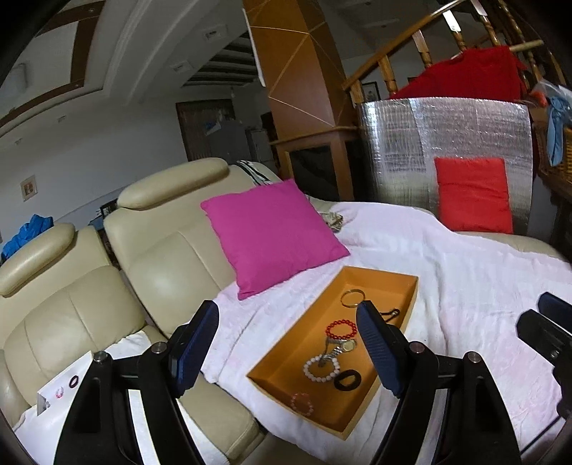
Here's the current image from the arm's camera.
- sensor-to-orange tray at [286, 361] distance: 15.8 inches
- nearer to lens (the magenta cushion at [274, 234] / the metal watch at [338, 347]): the metal watch
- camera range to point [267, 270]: 25.1 inches
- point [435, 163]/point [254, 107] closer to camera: point [435, 163]
